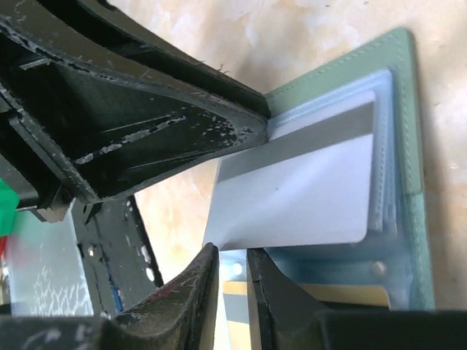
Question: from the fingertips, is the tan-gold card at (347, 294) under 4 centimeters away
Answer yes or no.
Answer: no

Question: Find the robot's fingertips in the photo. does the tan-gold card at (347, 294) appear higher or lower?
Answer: lower

